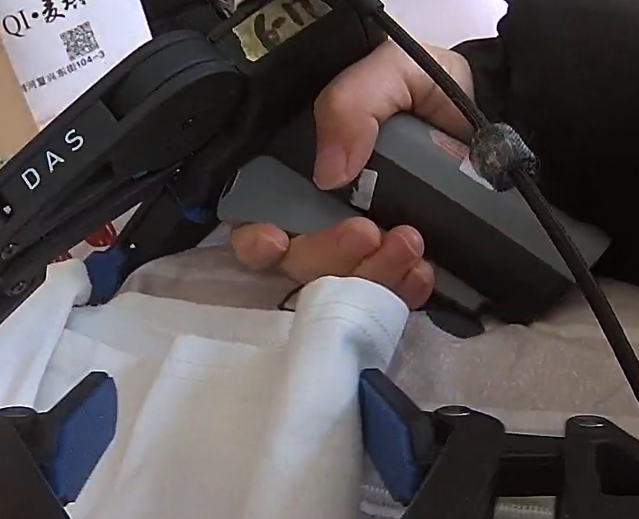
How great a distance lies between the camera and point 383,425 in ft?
0.40

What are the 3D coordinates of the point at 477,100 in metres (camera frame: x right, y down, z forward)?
(0.057, -0.056, 0.210)

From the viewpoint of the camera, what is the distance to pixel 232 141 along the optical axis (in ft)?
0.63

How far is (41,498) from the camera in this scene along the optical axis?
0.231 ft

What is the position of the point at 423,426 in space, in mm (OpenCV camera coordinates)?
(19, 30, 106)

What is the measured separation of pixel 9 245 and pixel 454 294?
137 mm

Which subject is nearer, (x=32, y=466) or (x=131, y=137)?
(x=32, y=466)

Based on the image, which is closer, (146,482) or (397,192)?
(146,482)

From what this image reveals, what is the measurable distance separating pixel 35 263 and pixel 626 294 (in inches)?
7.54

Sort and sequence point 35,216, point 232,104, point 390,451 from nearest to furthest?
point 390,451, point 35,216, point 232,104

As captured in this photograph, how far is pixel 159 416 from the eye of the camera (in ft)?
0.61

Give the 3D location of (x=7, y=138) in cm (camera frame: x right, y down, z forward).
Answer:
(-34.5, -13.5, 61.4)

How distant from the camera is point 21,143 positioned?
631 millimetres

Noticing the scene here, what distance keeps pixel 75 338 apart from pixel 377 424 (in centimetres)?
14.7

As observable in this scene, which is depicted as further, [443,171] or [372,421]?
[443,171]

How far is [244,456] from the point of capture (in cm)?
16.5

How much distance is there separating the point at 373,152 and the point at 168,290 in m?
0.10

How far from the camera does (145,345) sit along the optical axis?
21.4cm

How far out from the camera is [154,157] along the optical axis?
172mm

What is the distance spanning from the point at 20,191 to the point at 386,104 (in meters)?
0.11

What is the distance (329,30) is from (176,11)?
72.62 inches

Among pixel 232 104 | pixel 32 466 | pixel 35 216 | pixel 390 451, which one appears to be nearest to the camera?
pixel 32 466

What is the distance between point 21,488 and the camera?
7.1 cm
